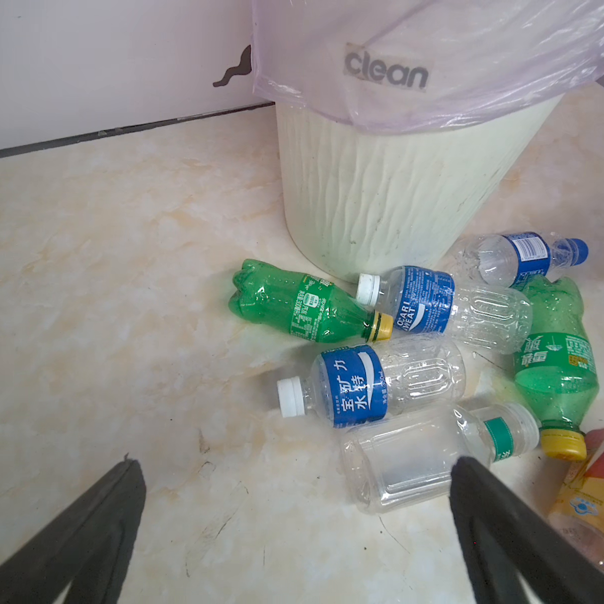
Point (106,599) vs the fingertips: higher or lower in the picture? lower
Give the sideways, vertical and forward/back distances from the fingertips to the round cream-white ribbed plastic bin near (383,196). 7.6 centimetres to the right; 2.8 centimetres up; 21.3 centimetres forward
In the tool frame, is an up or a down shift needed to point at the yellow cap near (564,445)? down
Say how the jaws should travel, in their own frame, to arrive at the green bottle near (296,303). 0.6 centimetres to the right; 6.6 centimetres down; 21.5 centimetres forward
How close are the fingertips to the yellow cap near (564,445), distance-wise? approx. 29.7 centimetres
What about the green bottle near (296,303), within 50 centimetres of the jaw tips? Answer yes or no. yes
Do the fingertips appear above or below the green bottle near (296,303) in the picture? below
